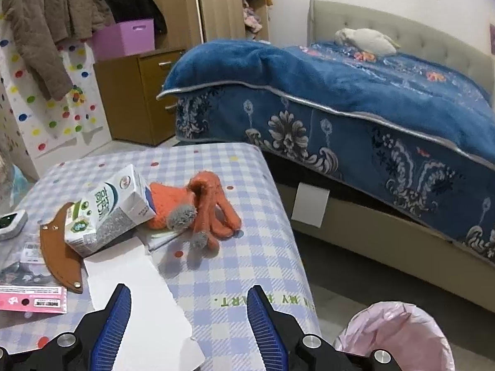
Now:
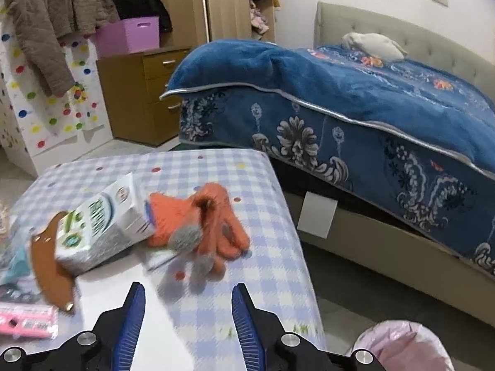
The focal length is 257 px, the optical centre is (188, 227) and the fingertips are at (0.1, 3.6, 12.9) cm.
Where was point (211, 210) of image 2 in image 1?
[204, 194]
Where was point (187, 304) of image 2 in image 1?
[185, 279]
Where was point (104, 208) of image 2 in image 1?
[108, 196]
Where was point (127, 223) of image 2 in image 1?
[130, 206]
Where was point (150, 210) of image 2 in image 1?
[150, 196]
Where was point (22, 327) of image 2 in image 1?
[34, 305]
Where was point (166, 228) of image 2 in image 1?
[165, 213]
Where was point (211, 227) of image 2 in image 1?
[204, 209]
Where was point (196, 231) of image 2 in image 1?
[190, 209]
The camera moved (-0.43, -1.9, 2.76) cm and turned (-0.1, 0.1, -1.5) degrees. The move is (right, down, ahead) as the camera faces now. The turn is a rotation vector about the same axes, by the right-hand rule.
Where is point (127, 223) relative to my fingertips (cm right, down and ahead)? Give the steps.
Same point in image 1: (130, 206)
Lens distortion: small
With the camera's turn undone = (130, 206) rotated by (0.1, -0.1, 1.5) degrees = (130, 204)
Parallax in y = 204 - 223 = -19 px
Pixels from centre = 204 - 227 = -23 px
Depth = (focal length · move down - pixels from centre · move ahead) / parallax = (257 · (-1.9) - (-23) · 2.76) / (-19) = (-488.3 - (-63.48)) / (-19) = -424.82 / (-19) = 22.4 cm
Right of the camera = (x - centre x) · depth / focal length = (127 - 188) · 22.4 / 257 = -5.3 cm
Down from the camera = (y - centre y) · depth / focal length = (223 - 227) · 22.4 / 257 = -0.3 cm
From the fingertips = (right, down, depth) - fingertips = (-5.3, -0.3, 22.4) - (0.1, 3.6, 12.9) = (-5.4, -3.9, 9.5) cm
Between the fingers? no
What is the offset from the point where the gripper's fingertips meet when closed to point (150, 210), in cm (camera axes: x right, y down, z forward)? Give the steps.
Same point in image 1: (150, 196)
Lens distortion: small
With the camera's turn undone = (150, 196) rotated by (0.1, -0.1, 1.5) degrees = (150, 195)
Parallax in y = 195 - 210 = -15 px
Pixels from centre = 195 - 227 = -32 px
Depth = (focal length · move down - pixels from centre · move ahead) / parallax = (257 · (-1.9) - (-32) · 2.76) / (-15) = (-488.3 - (-88.32)) / (-15) = -399.98 / (-15) = 26.7 cm
Right of the camera = (x - centre x) · depth / focal length = (150 - 188) · 26.7 / 257 = -3.9 cm
Down from the camera = (y - centre y) · depth / focal length = (210 - 227) · 26.7 / 257 = -1.8 cm
From the fingertips = (right, down, depth) - fingertips = (-3.9, -1.8, 26.7) - (0.1, 3.6, 12.9) = (-4.0, -5.4, 13.8) cm
Between the fingers? no
